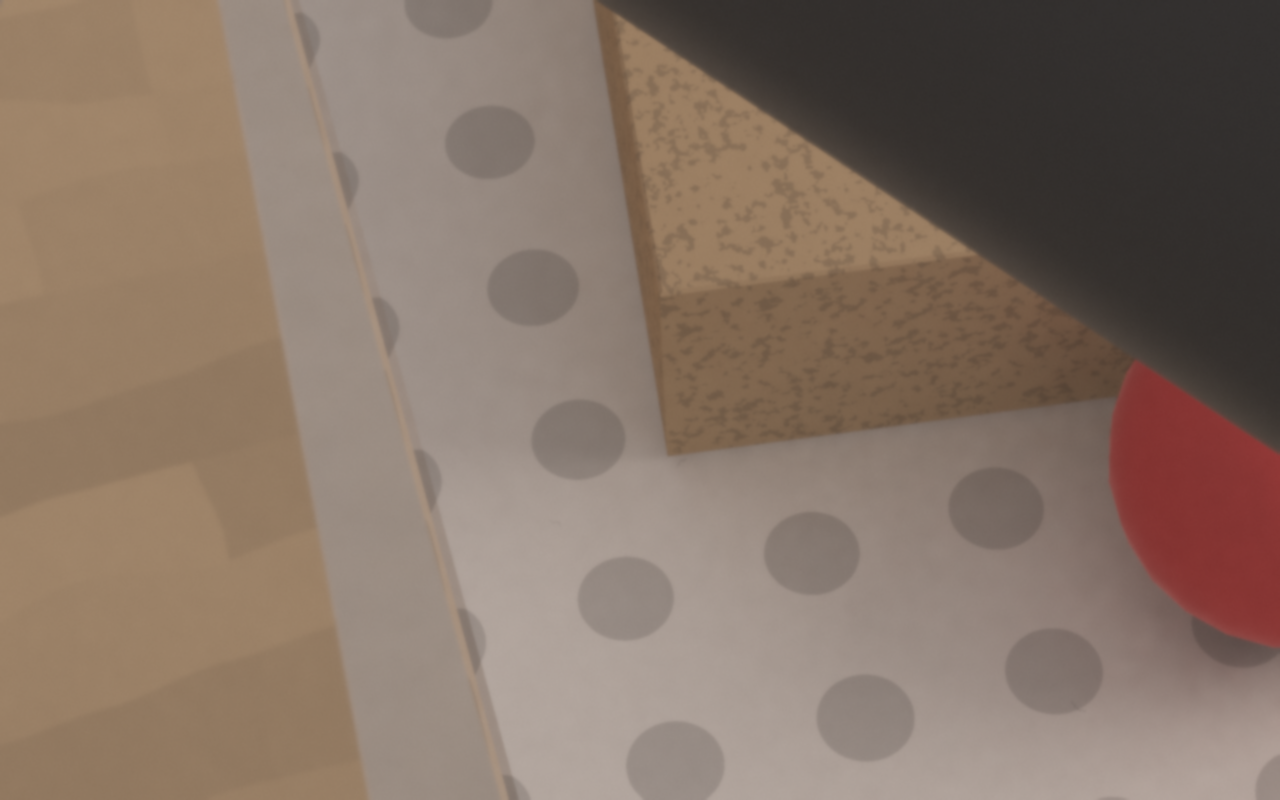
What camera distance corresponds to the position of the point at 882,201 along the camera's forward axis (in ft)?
3.004

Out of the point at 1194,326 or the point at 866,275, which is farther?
the point at 866,275

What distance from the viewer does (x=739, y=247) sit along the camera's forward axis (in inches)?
35.85

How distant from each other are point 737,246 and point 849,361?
0.044 metres

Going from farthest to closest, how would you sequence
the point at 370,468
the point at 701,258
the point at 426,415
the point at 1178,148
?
the point at 370,468 → the point at 426,415 → the point at 701,258 → the point at 1178,148

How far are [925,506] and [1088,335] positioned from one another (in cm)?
5.3

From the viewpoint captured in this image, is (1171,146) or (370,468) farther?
(370,468)

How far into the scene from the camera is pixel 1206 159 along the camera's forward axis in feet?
1.083

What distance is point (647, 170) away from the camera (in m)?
0.922

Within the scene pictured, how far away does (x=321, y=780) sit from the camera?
1.882 meters

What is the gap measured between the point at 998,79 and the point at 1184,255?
23 mm

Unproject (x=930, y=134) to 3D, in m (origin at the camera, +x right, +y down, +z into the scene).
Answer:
(0.024, -0.022, 0.359)

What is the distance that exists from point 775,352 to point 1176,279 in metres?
0.592

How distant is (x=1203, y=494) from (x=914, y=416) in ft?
0.319

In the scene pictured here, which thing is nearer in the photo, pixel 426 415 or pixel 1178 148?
pixel 1178 148

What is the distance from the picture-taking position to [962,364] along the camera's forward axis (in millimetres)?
945

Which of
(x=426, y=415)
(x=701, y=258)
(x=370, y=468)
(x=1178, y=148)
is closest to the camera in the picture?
(x=1178, y=148)

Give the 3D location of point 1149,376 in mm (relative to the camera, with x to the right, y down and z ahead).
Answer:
(106, -5, 898)

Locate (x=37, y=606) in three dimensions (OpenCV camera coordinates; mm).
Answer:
(-270, 93, 1932)

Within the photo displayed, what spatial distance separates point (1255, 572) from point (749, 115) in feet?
0.487

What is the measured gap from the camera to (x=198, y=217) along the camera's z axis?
2041 millimetres

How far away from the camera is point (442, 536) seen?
0.954 m

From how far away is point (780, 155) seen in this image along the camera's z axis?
36.33 inches
